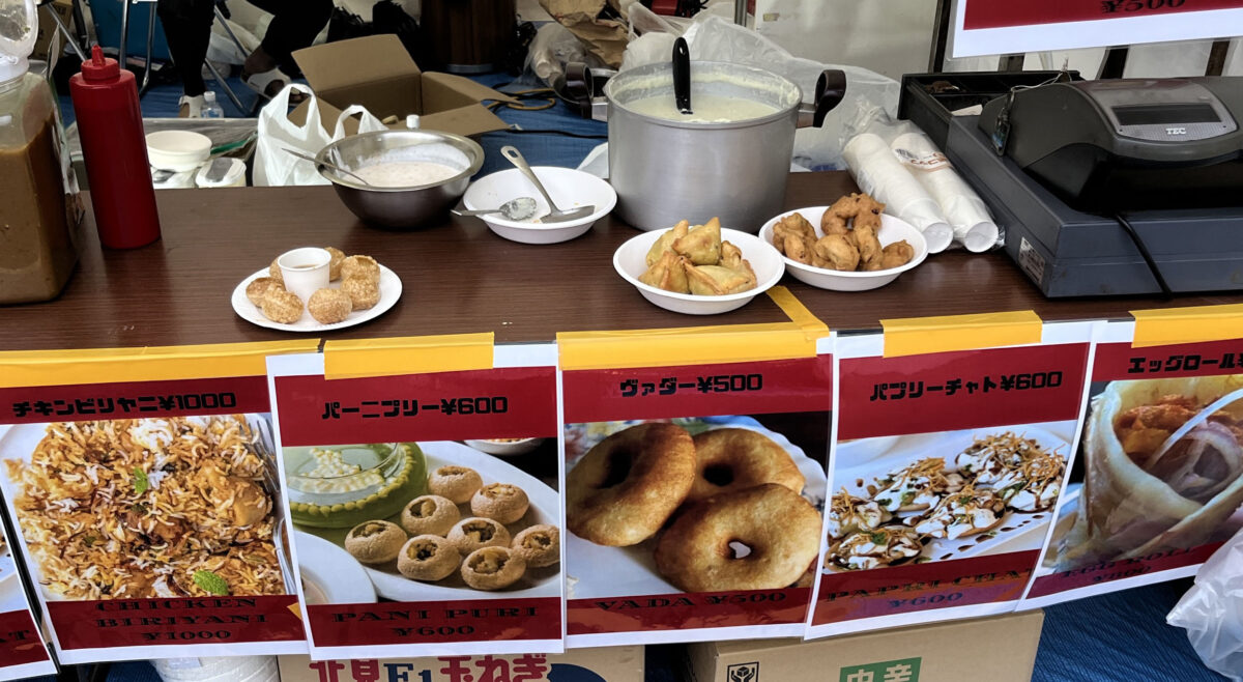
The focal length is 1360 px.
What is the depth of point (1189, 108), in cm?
153.7
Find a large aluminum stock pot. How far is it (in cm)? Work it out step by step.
Position in the image: (706, 143)
Endpoints: (609, 171), (840, 98)
Size in the image = √((840 − 609)² + (171 − 98)²) = 242 px
Actual size ≈ 29.2 cm
Depth = focal length × actual size / size in the image = 1360 × 29.2 / 242 = 164.1 cm
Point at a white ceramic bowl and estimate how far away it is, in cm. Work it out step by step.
Position in the image: (845, 278)
Endpoints: (764, 243), (927, 254)
Size in the image = √((927 − 764)² + (254 − 243)²) = 163 px
Actual size ≈ 18.9 cm
Depth = focal length × actual size / size in the image = 1360 × 18.9 / 163 = 157.7 cm
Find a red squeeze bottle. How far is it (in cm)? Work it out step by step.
Position in the image: (114, 152)
Endpoints: (94, 48), (132, 247)
Size in the image = √((132 − 94)² + (247 − 48)²) = 203 px
Actual size ≈ 23.2 cm
Depth = focal length × actual size / size in the image = 1360 × 23.2 / 203 = 155.4 cm
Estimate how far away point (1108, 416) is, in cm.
158.6
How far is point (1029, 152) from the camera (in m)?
1.610
